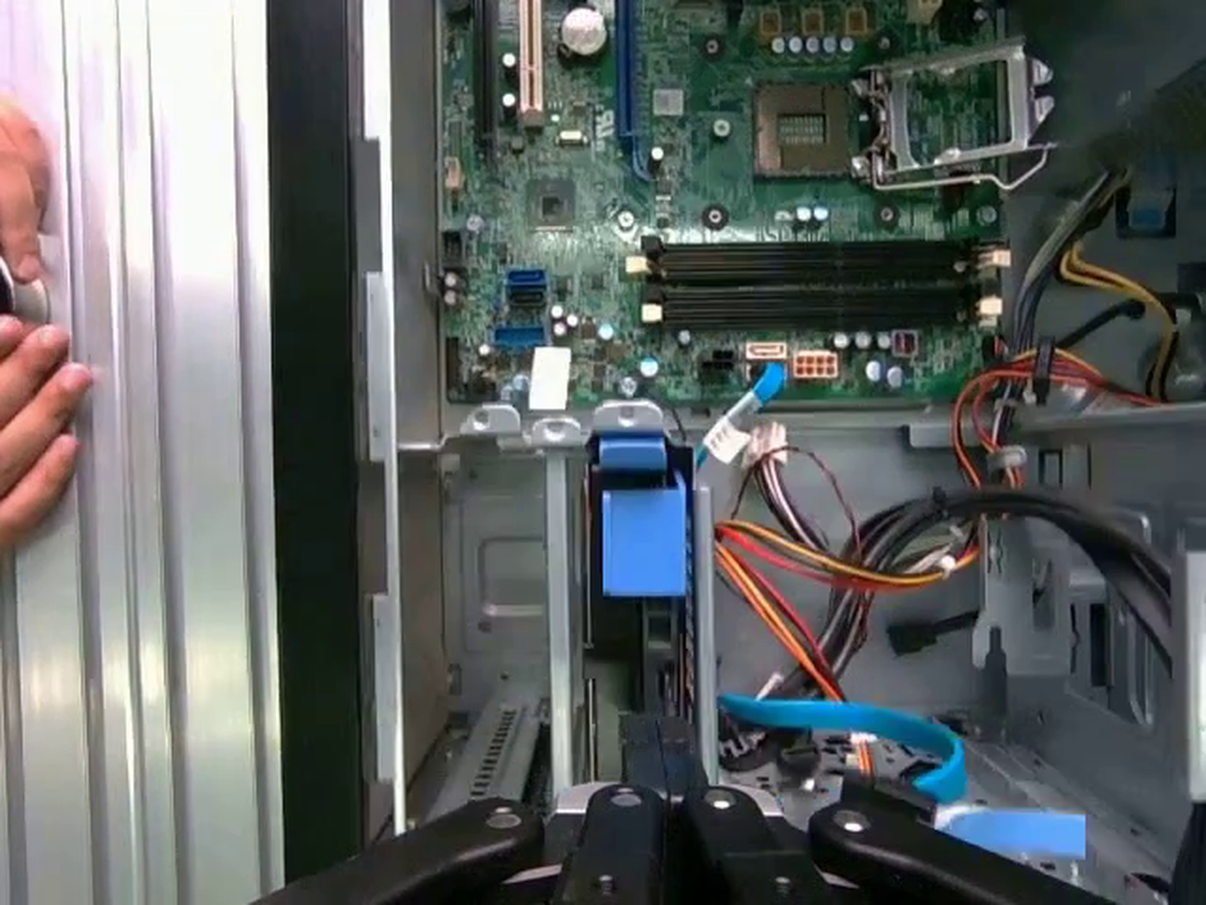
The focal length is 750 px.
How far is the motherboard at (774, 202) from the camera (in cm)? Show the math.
Actual size ≈ 24.4 cm
Edge pixels: (441, 202), (999, 202)
Size in the image = 999 − 441 = 558 px
Depth = focal length × actual size ÷ size in the image = 750 × 24.4 ÷ 558 = 32.8 cm
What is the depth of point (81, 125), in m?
0.345
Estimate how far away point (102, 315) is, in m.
0.346
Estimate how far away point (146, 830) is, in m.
0.349
